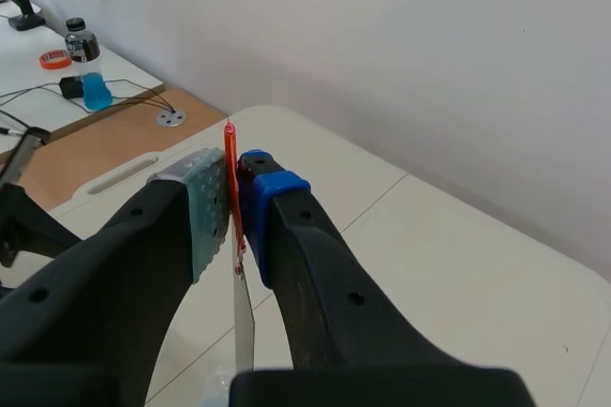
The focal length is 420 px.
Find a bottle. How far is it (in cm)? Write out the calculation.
Pixel: (80, 41)
Edges: (74, 18), (102, 108)
Size in the image = sqrt((102 - 74)^2 + (108 - 18)^2) = 94 px
True size ≈ 22.5 cm
Depth = focal length * true size / size in the image = 420 * 22.5 / 94 = 100.5 cm
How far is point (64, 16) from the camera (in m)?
1.465
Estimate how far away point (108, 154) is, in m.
0.941
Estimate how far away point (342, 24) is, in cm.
68.5
